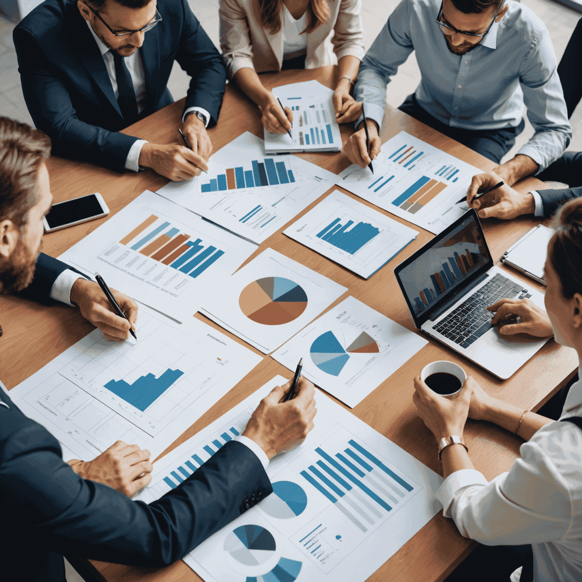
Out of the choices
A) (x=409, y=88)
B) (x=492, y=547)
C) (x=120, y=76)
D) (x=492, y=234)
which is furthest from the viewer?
(x=409, y=88)

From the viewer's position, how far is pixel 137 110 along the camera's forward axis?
92.0 inches

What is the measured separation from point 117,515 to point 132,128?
60.1 inches

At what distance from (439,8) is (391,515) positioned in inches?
72.8

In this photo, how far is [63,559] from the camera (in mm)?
1464

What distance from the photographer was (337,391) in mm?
1417

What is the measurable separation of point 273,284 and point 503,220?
783 mm

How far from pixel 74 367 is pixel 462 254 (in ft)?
3.62

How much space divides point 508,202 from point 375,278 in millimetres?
516

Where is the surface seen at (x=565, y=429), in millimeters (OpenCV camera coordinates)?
(511, 258, 1050)

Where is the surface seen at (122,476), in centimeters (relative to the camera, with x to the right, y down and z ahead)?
(-37, 40, 123)

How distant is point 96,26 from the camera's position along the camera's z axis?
195 cm

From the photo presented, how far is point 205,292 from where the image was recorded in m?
1.65

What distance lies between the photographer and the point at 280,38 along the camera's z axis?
95.3 inches

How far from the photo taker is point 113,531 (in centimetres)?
109

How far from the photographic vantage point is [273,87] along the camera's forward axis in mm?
2320

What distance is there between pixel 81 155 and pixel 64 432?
108 cm

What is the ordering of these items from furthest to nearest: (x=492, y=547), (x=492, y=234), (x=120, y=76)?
(x=120, y=76) → (x=492, y=234) → (x=492, y=547)

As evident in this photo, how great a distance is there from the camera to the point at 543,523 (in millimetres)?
1041

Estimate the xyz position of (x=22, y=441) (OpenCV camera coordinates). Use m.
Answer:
(-0.49, 0.27, 1.02)

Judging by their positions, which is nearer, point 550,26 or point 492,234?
point 492,234

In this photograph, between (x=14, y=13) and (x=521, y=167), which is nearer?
(x=521, y=167)

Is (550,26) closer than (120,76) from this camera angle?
No
